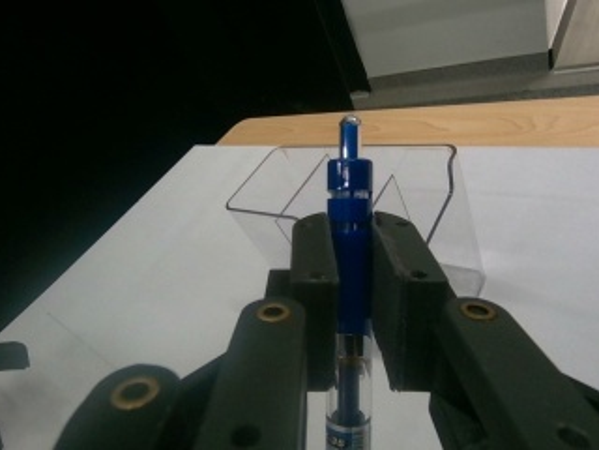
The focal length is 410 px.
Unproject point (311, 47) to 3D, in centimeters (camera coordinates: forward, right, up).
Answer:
(131.2, 4.1, 57.2)

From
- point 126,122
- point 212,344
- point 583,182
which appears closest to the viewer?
point 583,182

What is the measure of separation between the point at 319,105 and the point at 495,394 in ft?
4.917

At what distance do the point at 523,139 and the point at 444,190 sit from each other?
19.4cm

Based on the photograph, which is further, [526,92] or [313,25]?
[526,92]

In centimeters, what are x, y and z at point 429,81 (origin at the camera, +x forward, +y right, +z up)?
(173.8, 56.5, 62.1)

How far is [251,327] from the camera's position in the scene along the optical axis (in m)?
0.066

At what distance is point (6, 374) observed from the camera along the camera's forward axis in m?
0.411

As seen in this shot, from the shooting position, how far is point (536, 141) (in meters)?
0.348

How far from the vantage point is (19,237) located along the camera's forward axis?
3.300 feet

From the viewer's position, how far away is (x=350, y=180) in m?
0.102

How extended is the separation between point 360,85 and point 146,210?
1616 millimetres

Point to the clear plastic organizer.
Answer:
(395,203)

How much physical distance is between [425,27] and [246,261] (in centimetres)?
157.0

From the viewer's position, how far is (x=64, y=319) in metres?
0.438

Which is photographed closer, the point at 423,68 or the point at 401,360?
the point at 401,360

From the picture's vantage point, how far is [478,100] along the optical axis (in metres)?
1.533

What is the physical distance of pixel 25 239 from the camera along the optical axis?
3.331 feet

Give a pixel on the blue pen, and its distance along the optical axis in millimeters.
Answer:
(349,237), 98 millimeters
